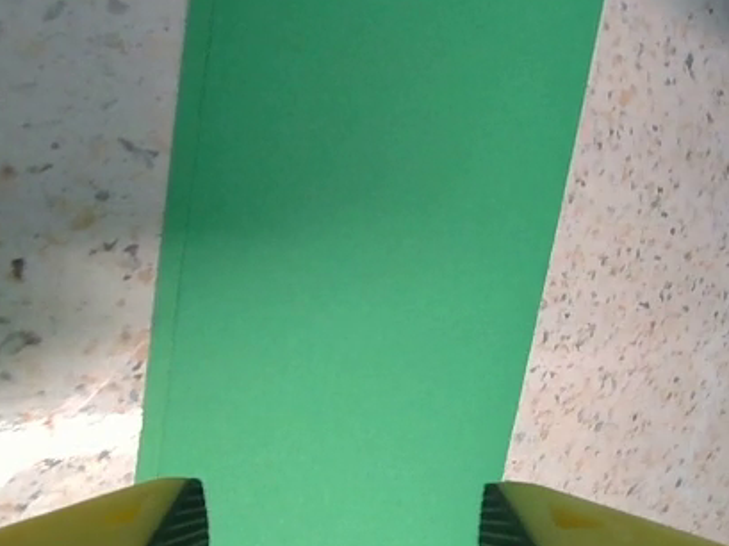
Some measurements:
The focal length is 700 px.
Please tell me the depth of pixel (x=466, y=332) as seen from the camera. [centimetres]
16.6 centimetres
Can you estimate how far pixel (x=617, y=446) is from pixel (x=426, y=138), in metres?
0.128 metres
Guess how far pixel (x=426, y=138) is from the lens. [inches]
5.7 inches
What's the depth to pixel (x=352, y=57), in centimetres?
12.9 centimetres
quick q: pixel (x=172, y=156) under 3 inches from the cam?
no
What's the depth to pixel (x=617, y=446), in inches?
8.6 inches
